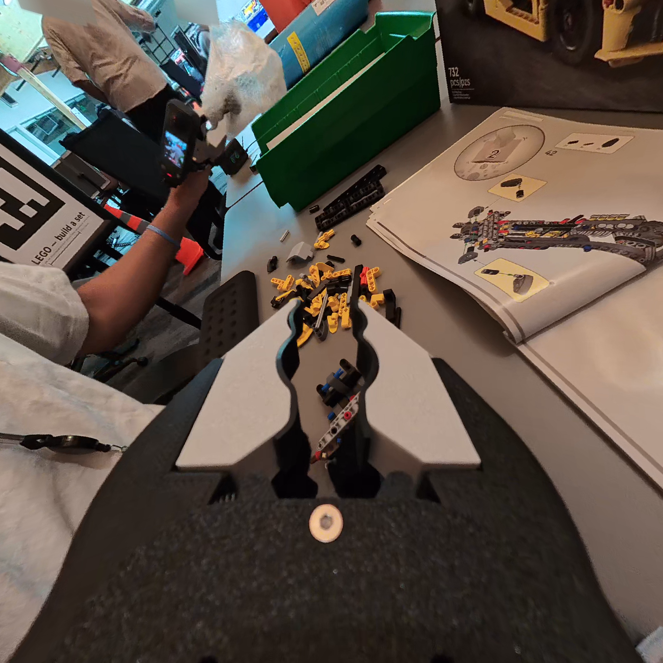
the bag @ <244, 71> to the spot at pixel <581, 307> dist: 64 cm
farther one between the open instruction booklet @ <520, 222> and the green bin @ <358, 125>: The green bin
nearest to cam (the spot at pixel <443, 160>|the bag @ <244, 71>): The spot at pixel <443, 160>
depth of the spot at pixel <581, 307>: 19 cm
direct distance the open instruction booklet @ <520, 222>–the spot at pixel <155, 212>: 291 cm
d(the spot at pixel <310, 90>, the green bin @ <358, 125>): 21 cm
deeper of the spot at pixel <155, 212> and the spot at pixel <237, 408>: The spot at pixel <155, 212>
